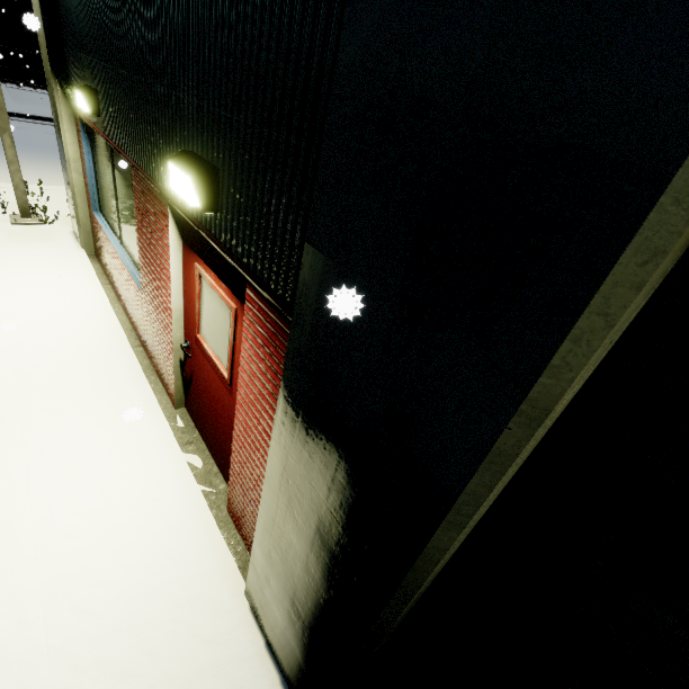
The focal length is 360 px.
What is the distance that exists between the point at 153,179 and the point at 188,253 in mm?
751

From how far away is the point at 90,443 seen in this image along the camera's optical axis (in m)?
3.63

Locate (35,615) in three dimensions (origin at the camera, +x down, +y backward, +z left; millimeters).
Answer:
(1883, -2495, 2162)

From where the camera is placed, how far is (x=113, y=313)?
546 cm

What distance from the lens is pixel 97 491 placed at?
3.27 m

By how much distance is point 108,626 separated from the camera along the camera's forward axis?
8.34 feet

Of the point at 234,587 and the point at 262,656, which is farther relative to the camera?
the point at 234,587

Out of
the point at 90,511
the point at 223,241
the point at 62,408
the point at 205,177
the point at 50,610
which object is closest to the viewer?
the point at 205,177

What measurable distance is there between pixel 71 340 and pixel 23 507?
2448mm

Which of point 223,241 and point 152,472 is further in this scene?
point 152,472

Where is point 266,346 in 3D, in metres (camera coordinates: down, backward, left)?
(0.01, -2.19, 0.49)

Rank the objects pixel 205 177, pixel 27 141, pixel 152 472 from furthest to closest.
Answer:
pixel 27 141
pixel 152 472
pixel 205 177

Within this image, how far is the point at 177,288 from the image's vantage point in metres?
3.55

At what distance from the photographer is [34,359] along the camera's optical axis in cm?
436

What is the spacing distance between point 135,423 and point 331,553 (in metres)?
3.22

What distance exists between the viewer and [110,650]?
2.45 meters

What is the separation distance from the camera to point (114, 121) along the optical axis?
3.90 m

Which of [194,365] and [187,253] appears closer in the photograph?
[187,253]

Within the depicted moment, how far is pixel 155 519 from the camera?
320 centimetres

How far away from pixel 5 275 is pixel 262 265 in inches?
244

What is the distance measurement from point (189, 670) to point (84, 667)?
0.66m

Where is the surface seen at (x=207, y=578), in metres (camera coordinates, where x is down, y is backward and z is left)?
(1.88, -2.92, 1.12)

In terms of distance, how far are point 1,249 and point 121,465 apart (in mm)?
5544
